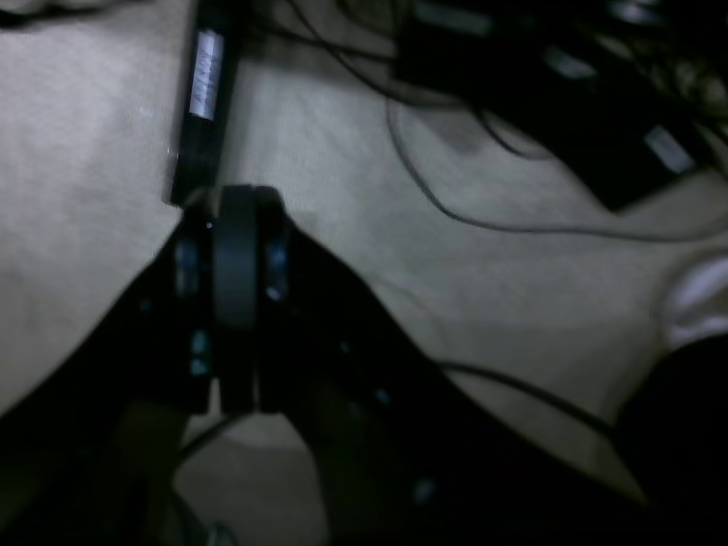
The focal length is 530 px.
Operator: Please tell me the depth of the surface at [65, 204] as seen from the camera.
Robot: 12.4 inches from the camera.
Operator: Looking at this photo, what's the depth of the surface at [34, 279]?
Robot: Somewhere near 13.5 inches.
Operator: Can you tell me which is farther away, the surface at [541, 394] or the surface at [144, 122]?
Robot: That's the surface at [541, 394].
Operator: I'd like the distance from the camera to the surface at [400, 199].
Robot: Estimated at 12.4 inches.
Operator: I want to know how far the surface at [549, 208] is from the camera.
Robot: Roughly 12.4 inches from the viewpoint.
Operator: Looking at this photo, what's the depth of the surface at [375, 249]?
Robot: It's 13.0 inches away.
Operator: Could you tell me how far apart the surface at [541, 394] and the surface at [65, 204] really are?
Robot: Looks like 13.2 inches.
